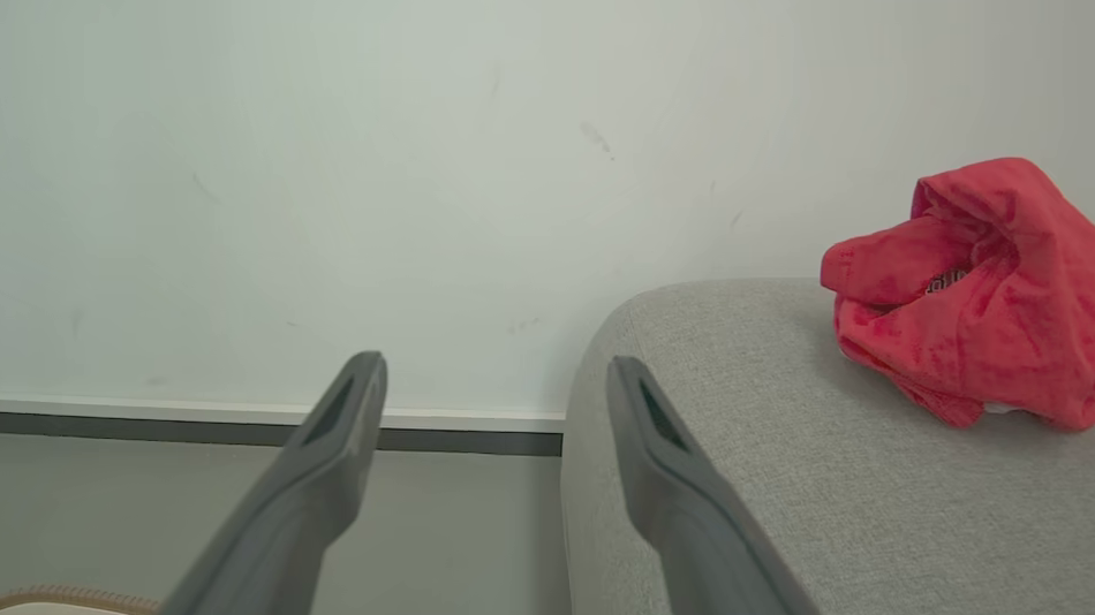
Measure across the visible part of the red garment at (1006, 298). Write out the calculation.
True span ≈ 11.8 cm
Opposite edges: (919, 402), (1080, 213)
Apparent span = √((1080 − 919)² + (402 − 213)²) = 248 px
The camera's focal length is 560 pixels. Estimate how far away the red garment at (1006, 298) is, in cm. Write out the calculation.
Depth = focal length × true span / apparent span = 560 × 11.8 / 248 = 26.6 cm
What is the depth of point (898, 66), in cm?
52.0
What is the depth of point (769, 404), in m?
0.331
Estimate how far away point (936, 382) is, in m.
0.274
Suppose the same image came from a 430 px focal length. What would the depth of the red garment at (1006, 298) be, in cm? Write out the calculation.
Depth = focal length × true span / apparent span = 430 × 11.8 / 248 = 20.5 cm
